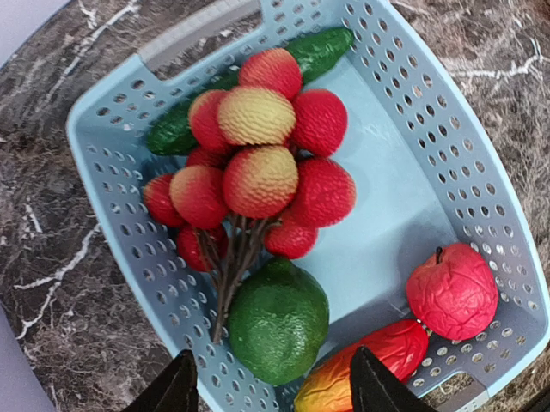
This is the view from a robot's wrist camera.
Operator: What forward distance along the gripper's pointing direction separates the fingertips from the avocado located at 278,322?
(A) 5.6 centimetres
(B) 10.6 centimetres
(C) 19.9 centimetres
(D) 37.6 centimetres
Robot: (A) 5.6 centimetres
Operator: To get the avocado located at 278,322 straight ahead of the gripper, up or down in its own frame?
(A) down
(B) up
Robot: (A) down
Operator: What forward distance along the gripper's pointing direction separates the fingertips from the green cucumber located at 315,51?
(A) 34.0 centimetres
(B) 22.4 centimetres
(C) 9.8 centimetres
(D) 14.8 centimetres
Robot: (D) 14.8 centimetres
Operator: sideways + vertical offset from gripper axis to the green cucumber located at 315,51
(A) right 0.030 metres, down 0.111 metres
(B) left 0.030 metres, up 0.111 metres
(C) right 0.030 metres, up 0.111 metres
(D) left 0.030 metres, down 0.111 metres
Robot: (C) right 0.030 metres, up 0.111 metres
